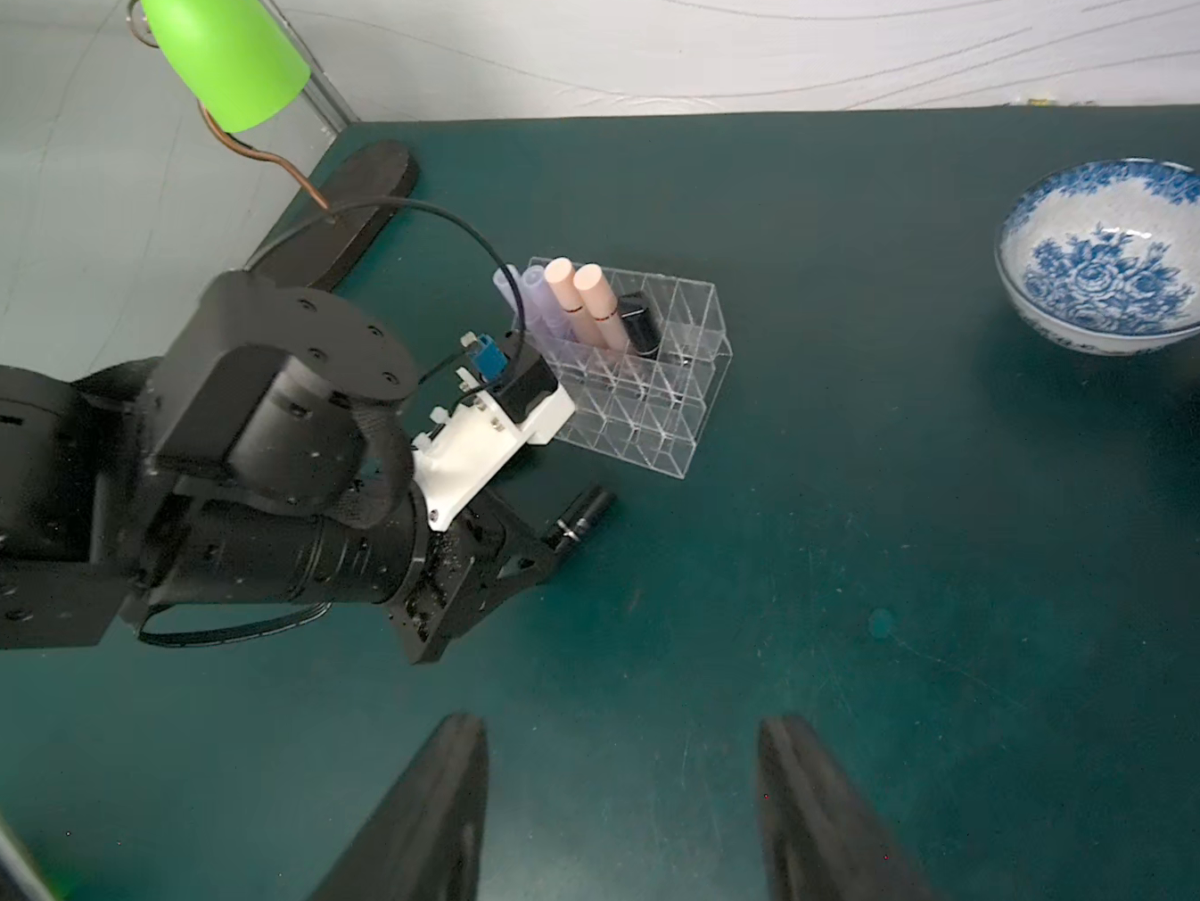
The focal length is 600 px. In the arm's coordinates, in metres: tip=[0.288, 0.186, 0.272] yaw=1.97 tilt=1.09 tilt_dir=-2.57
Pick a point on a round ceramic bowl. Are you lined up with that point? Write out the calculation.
Round ceramic bowl: pixel (1133, 249)
Going straight down, the gripper lands at: (773, 820)
Offset right in the image ≈ 0.244 m
Offset up in the image ≈ 0.257 m
Image right, in the arm's axes = (cos(yaw), sin(yaw)) = (cos(1.97), sin(1.97)) = (-0.389, 0.921)
Image up, in the arm's axes = (-sin(yaw), cos(yaw)) = (-0.921, -0.389)
Move = offset right × image right + offset up × image up = 0.244 × (-0.389, 0.921) + 0.257 × (-0.921, -0.389) = (-0.332, 0.125) m
Goal = tip + move = (0.288, 0.186) + (-0.332, 0.125) = (-0.044, 0.311) m
Distance to move = √((-0.332)² + 0.125²) = 0.355 m
Lined up (within 0.02 m)? 0.355 ≥ 0.02, so no
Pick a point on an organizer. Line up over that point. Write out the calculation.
Organizer: pixel (645, 424)
Going straight down, the gripper lands at: (773, 820)
Offset right in the image ≈ -0.056 m
Offset up in the image ≈ 0.222 m
Image right, in the arm's axes = (cos(yaw), sin(yaw)) = (cos(1.97), sin(1.97)) = (-0.389, 0.921)
Image up, in the arm's axes = (-sin(yaw), cos(yaw)) = (-0.921, -0.389)
Move = offset right × image right + offset up × image up = -0.056 × (-0.389, 0.921) + 0.222 × (-0.921, -0.389) = (-0.183, -0.138) m
Goal = tip + move = (0.288, 0.186) + (-0.183, -0.138) = (0.105, 0.048) m
Distance to move = √((-0.183)² + (-0.138)²) = 0.229 m
Lined up before moving (within 0.02 m)? 0.229 ≥ 0.02, so no
